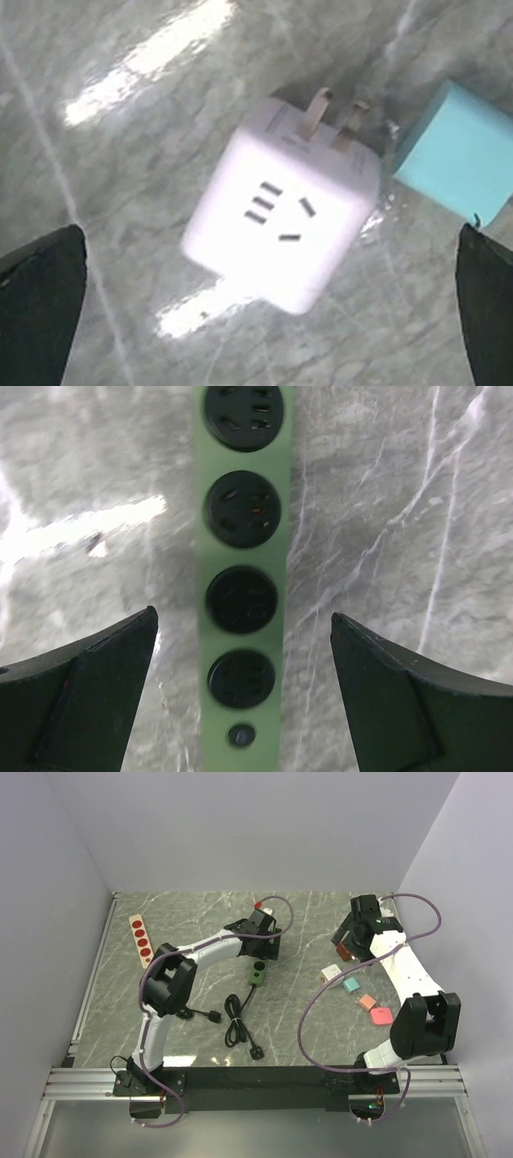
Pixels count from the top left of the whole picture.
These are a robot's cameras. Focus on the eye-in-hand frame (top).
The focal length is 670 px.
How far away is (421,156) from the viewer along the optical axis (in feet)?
0.829

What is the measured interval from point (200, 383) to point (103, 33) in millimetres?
178

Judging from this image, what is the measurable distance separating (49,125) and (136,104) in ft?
0.148

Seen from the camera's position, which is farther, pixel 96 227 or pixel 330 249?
pixel 96 227

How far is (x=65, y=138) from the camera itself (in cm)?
31.1

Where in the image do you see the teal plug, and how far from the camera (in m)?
(469, 154), 0.248 m

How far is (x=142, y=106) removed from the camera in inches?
11.72

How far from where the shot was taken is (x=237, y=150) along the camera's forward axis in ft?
0.776

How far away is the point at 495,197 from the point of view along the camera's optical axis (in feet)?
0.827

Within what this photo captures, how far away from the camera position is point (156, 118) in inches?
11.75

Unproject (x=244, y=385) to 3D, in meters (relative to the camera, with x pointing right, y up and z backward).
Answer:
(-0.006, -0.096, -0.341)

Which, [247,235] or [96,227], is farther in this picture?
[96,227]

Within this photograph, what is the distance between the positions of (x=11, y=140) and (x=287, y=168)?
0.498 feet

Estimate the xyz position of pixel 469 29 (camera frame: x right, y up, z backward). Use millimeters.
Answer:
(84, 64, -257)

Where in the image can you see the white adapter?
(287, 205)

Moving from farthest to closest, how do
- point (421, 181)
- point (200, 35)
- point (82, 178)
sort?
1. point (82, 178)
2. point (200, 35)
3. point (421, 181)

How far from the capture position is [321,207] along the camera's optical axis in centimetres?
23.5

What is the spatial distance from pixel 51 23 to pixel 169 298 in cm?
13.8

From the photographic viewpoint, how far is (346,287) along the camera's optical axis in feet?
1.015
